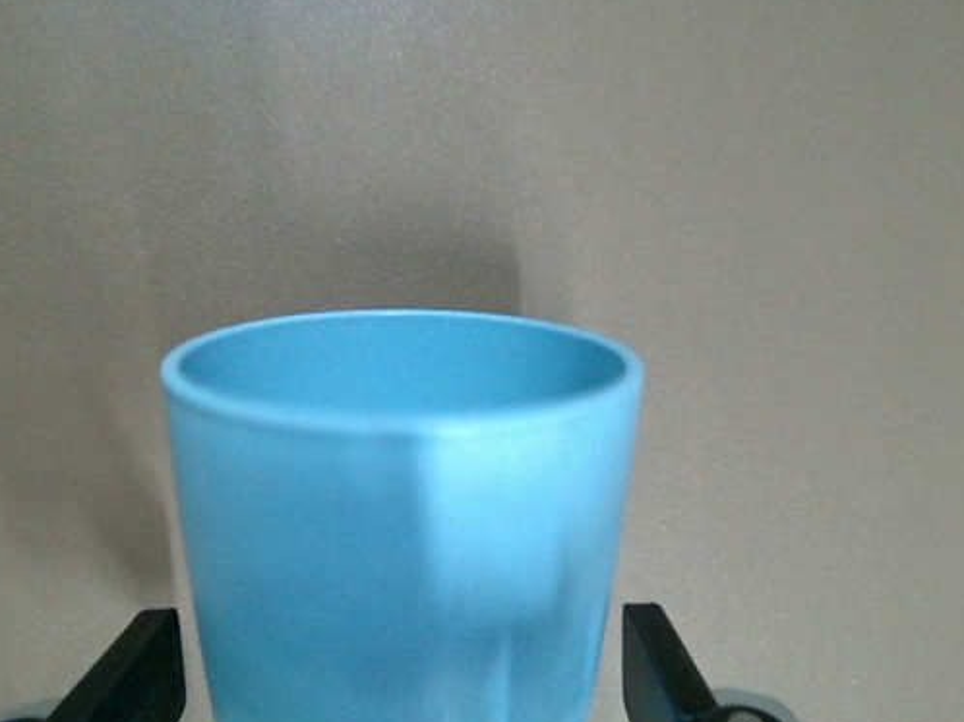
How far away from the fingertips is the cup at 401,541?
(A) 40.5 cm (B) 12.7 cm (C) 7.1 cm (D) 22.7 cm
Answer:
C
